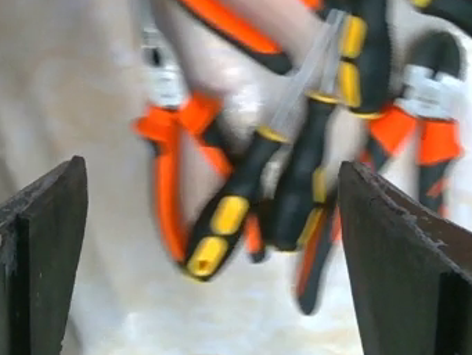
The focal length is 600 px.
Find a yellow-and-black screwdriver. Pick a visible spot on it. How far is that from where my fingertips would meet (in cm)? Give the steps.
Where the fingertips would meet: pixel (211, 171), depth ≈ 14.9 cm
Yellow-and-black screwdriver: pixel (216, 229), depth ≈ 28.8 cm
Forward = object depth - fingertip depth = 28.8 - 14.9 = 13.9 cm
Right of the fingertips ≈ -0.1 cm
Down from the fingertips ≈ 4.7 cm
Straight-line distance = √(forward² + right² + down²) = √(13.9² + (-0.1)² + 4.7²) = 14.7 cm
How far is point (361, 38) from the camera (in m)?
0.271
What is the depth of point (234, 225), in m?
0.288
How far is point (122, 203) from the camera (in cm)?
33.5
